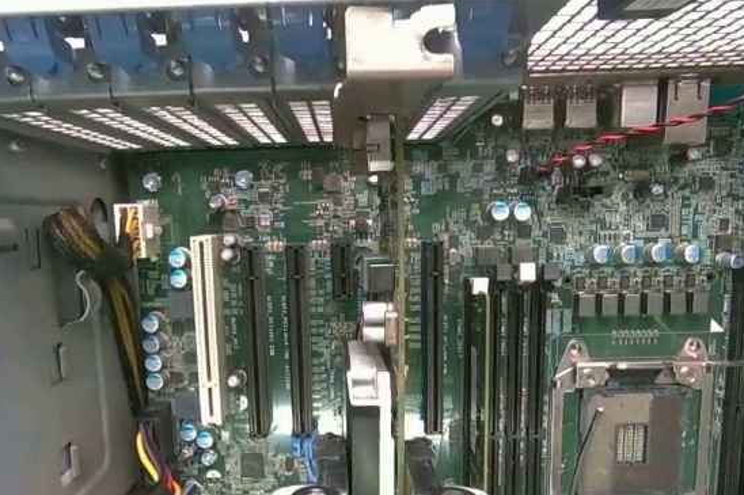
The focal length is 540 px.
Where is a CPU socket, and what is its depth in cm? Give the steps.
Location: (629, 429)
Edges: (550, 419), (708, 425)
Size in the image = sqrt((708 - 550)^2 + (425 - 419)^2) = 158 px
Actual size: about 7.7 cm
Distance = focal length * actual size / size in the image = 540 * 7.7 / 158 = 26.3 cm
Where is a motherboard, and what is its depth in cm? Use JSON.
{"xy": [547, 254], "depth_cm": 24.5}
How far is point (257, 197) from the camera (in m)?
0.243
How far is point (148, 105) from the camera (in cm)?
14.5
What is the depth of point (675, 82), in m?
0.206
